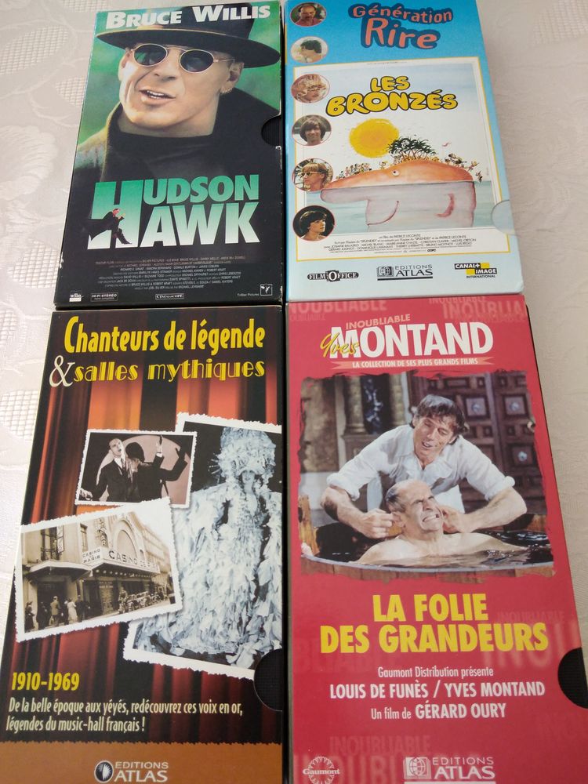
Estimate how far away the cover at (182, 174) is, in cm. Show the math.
Opposite edges: (169, 7), (169, 304)
True size ≈ 15.8 cm
Size in pixels = 304 - 7 = 297 px
Focal length ≈ 590 px
Depth = focal length · true size / size in pixels = 590 · 15.8 / 297 = 31.4 cm
